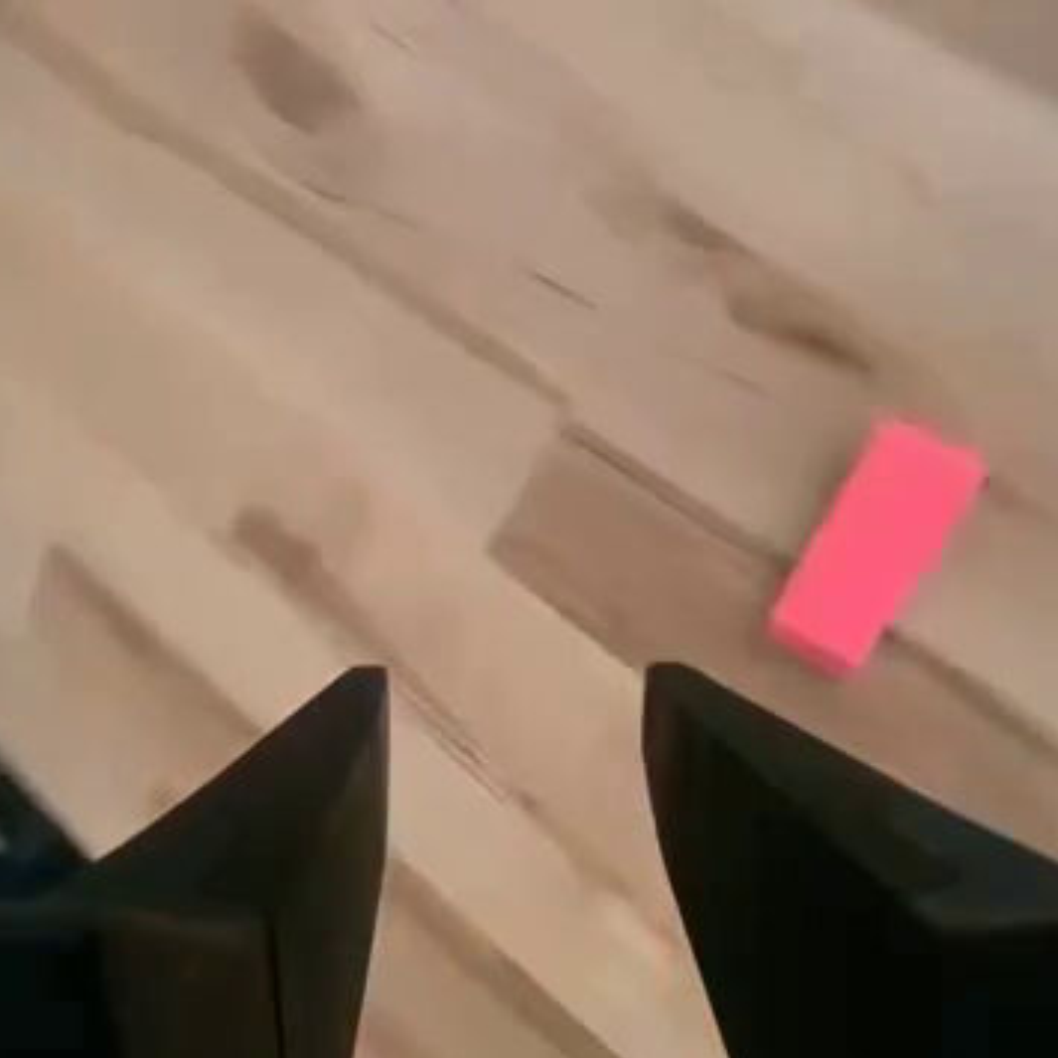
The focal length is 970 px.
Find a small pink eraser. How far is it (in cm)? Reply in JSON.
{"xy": [916, 478], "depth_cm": 17.8}
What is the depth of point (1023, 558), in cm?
17.5
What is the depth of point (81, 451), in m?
0.283
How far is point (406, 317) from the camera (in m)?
0.222
